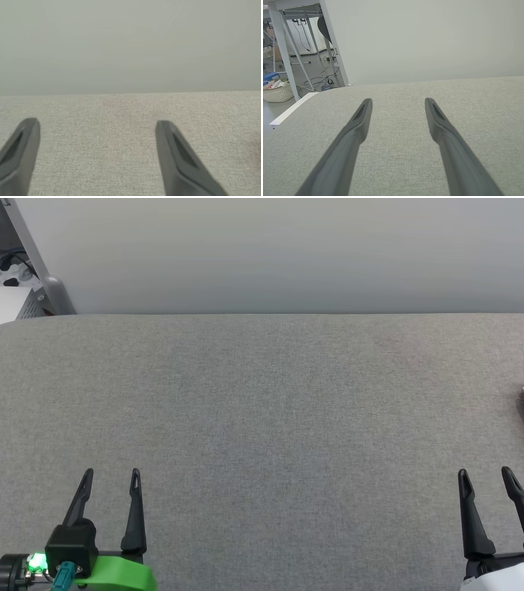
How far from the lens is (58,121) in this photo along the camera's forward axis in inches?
16.22

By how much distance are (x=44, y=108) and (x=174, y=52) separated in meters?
0.344

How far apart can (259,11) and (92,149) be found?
470 millimetres

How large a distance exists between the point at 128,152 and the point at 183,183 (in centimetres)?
26.5

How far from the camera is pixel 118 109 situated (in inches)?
17.68

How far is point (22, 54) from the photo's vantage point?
28.08 inches

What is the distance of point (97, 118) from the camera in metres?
0.419

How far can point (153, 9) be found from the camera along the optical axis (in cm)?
63.5

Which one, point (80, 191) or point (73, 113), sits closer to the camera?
point (80, 191)

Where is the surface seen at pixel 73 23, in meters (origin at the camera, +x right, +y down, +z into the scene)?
(-0.135, -0.172, 0.665)

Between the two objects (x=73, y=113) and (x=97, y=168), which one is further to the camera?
(x=73, y=113)

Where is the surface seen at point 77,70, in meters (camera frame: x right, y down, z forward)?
(-0.136, -0.068, 0.721)

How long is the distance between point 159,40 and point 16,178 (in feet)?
2.012

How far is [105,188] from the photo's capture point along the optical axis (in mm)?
290

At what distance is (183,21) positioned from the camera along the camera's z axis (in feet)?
2.107

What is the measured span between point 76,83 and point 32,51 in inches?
5.50

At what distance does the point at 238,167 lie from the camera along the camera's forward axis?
1.063ft

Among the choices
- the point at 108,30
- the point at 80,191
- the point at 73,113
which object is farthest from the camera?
the point at 108,30

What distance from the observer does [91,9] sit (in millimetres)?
646

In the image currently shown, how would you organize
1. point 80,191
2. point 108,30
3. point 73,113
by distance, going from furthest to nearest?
1. point 108,30
2. point 73,113
3. point 80,191

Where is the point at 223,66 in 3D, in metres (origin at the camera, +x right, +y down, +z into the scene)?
(0.202, -0.070, 0.681)

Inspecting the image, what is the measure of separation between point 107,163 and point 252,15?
469mm
